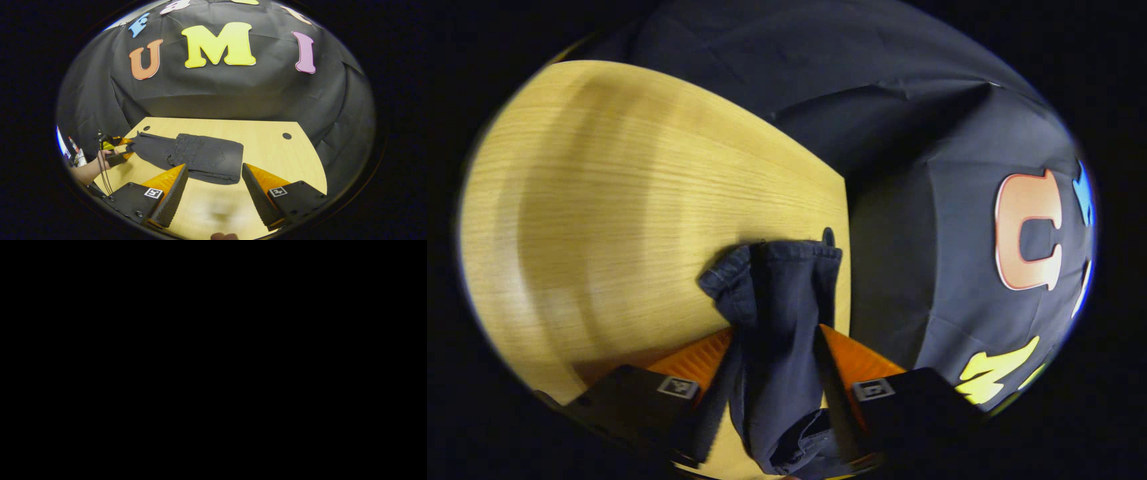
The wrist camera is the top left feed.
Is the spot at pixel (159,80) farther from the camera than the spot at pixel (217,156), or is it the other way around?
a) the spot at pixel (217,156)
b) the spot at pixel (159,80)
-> b) the spot at pixel (159,80)
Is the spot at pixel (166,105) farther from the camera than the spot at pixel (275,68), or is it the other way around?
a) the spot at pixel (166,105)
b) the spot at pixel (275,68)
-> a) the spot at pixel (166,105)
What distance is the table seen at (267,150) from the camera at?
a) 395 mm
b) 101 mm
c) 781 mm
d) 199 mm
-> a) 395 mm
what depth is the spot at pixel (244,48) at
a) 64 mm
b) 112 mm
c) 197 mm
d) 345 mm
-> d) 345 mm
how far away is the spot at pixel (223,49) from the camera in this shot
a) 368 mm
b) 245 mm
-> a) 368 mm
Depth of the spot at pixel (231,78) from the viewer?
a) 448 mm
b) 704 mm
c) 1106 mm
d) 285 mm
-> a) 448 mm
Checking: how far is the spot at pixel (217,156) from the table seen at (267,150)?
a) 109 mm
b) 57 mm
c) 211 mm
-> c) 211 mm
